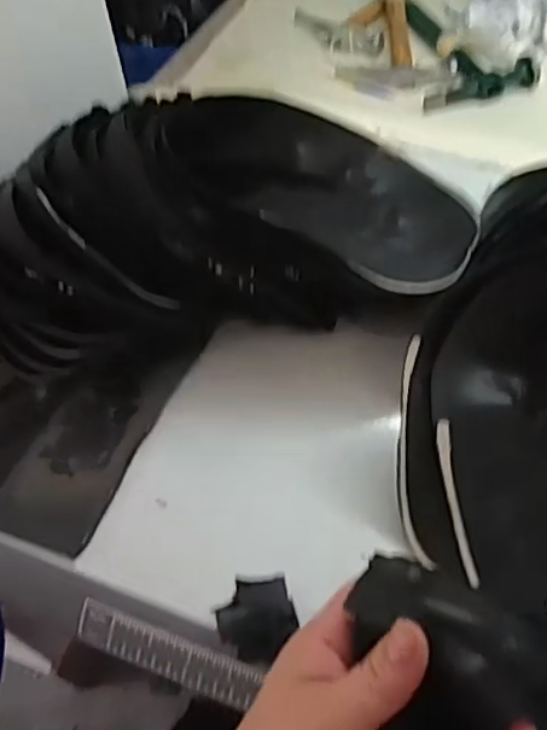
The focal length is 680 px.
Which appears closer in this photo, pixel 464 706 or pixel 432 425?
pixel 464 706

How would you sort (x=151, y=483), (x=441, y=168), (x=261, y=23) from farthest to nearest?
1. (x=261, y=23)
2. (x=441, y=168)
3. (x=151, y=483)

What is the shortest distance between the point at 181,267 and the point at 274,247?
2.55 inches

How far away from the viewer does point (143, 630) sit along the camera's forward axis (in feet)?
1.325

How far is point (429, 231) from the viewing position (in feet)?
1.538

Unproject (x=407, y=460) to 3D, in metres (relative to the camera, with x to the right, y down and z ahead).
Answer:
(0.081, 0.058, 0.410)

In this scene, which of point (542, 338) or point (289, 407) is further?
point (289, 407)

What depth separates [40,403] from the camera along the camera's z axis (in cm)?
49.5

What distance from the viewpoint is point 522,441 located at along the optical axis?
15.95 inches

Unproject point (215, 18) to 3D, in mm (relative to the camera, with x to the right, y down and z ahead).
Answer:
(-77, -461, 906)

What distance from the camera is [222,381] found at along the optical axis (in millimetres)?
492

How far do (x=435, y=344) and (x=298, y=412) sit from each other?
113 millimetres

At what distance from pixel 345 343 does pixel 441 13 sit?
0.620 metres

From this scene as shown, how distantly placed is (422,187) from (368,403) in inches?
6.51

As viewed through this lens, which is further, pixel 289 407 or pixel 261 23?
pixel 261 23

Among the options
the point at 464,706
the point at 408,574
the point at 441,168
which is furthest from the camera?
the point at 441,168

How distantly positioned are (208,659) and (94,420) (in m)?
0.176

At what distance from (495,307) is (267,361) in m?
0.169

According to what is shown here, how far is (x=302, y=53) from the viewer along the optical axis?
2.758 ft

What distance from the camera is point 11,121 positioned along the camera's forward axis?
77.4cm

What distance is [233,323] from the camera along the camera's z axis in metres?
0.511

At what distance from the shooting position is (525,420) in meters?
0.406

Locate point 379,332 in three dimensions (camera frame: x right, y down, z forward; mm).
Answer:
(78, -24, 493)
